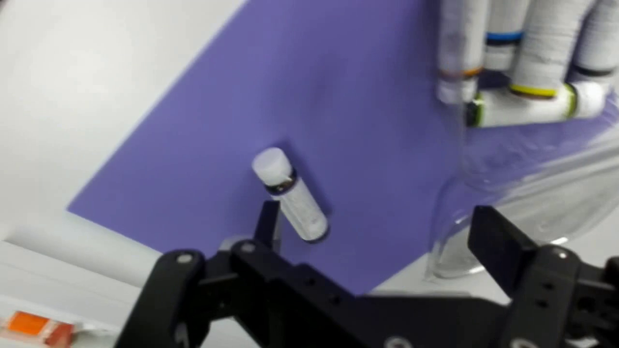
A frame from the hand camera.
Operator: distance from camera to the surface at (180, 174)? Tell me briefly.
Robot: Depth: 23 cm.
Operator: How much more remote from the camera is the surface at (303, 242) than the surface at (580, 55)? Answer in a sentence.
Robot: That's about 7 cm.
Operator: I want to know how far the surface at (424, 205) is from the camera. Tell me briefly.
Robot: Around 29 cm.
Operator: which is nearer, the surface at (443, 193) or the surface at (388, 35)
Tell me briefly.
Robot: Should be the surface at (388, 35).
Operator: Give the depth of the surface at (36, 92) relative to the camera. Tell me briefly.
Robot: Estimated at 19 cm.
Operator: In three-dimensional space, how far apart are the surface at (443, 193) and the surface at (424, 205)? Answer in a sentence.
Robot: They're about 2 cm apart.
